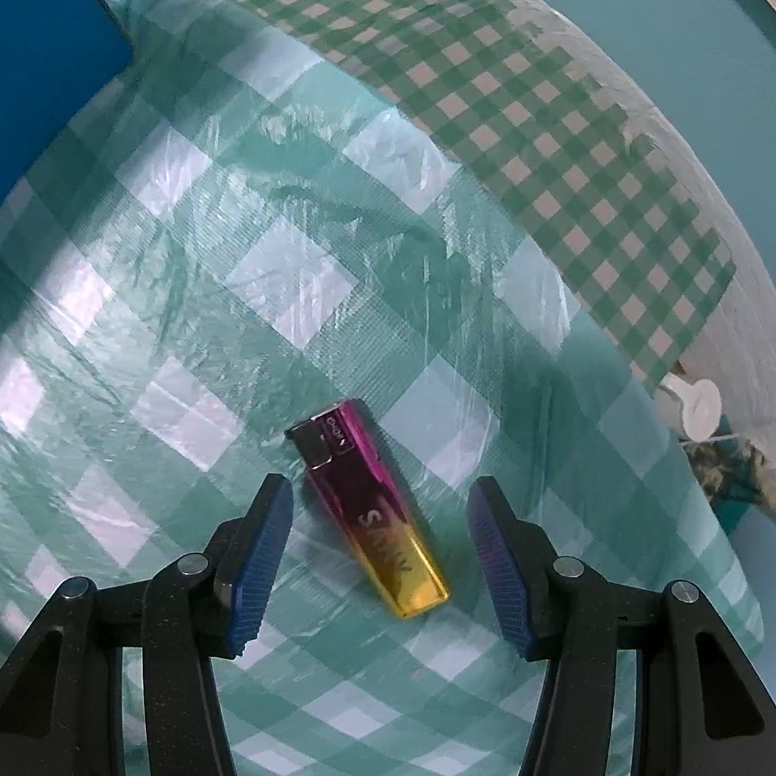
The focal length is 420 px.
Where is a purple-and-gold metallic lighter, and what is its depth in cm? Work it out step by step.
Location: (356, 485)
Endpoints: (340, 528), (402, 496)
Apparent span = √((402 - 340)² + (528 - 496)²) = 70 px
Actual span ≈ 2.2 cm
Depth = focal length × actual span / apparent span = 420 × 2.2 / 70 = 13.2 cm
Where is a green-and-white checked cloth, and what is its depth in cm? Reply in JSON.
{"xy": [235, 247], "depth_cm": 12.9}
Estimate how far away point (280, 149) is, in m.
0.127
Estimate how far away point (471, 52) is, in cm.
44.0
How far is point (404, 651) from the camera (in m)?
0.142
